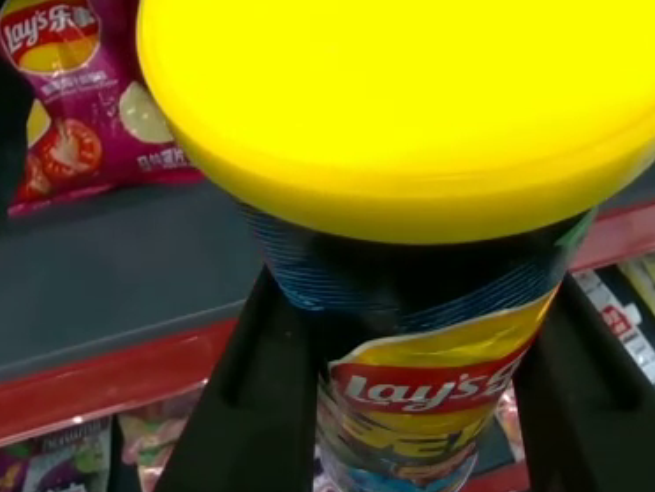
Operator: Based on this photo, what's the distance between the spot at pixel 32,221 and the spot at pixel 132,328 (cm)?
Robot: 16.9 cm or so.
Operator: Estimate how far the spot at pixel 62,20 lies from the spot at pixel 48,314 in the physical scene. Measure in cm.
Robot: About 21.6 cm apart.
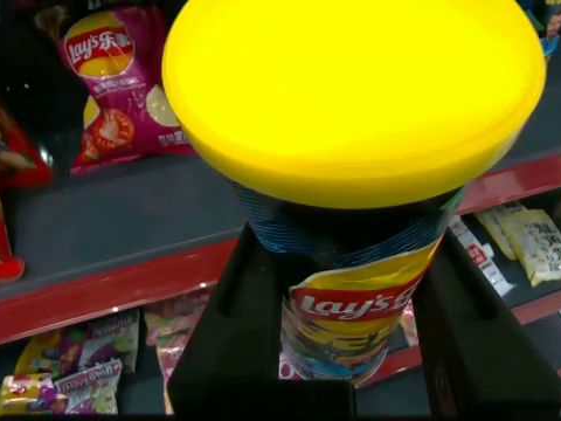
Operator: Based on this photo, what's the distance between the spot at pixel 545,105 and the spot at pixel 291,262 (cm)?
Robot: 55.2 cm or so.
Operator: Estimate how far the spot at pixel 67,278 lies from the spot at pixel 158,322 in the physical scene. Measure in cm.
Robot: About 44.9 cm apart.
